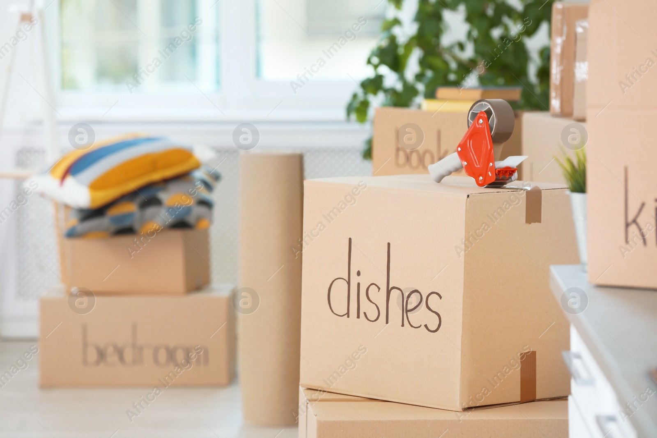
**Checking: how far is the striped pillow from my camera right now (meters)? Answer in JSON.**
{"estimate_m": 2.85}

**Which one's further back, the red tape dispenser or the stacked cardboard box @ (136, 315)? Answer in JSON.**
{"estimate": "stacked cardboard box"}

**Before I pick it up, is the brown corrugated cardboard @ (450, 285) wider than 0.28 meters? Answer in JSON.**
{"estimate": true}

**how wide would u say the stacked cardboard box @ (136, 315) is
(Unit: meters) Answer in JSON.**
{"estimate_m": 0.61}

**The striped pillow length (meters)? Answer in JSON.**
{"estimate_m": 0.49}

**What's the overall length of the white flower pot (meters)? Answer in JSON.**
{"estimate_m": 0.13}

